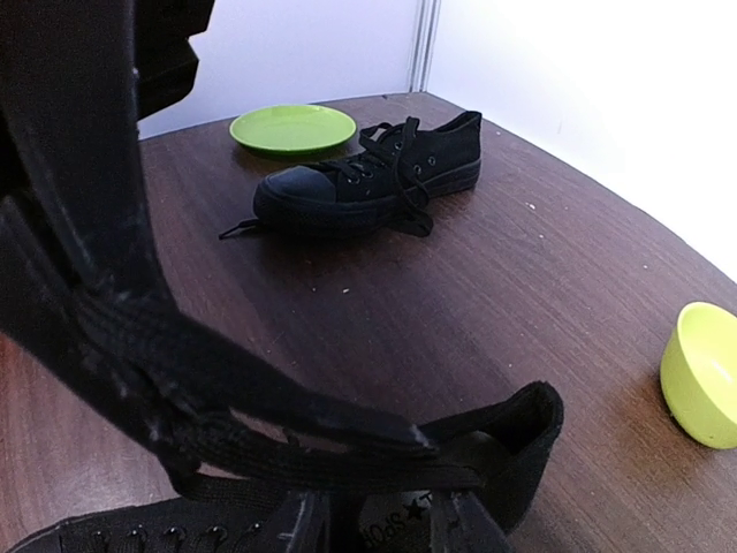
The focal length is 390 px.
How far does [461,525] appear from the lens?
0.211 feet

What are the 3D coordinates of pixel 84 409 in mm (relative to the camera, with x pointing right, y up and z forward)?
(-165, -77, 171)

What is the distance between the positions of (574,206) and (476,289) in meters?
0.22

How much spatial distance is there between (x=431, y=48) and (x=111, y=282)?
0.76m

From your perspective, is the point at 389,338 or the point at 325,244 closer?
the point at 389,338

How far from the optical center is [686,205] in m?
0.39

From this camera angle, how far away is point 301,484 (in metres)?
0.06

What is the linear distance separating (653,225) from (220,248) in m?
0.49

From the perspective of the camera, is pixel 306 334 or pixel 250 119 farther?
pixel 250 119

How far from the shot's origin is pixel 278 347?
22.6 cm

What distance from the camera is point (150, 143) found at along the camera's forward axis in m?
0.42

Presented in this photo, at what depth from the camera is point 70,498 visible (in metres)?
0.13

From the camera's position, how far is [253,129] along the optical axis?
438mm

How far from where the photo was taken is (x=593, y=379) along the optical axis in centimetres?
22.7

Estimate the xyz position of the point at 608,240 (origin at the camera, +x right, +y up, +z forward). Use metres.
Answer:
(0.247, 0.035, 0.360)

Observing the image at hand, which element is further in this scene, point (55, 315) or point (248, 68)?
point (248, 68)
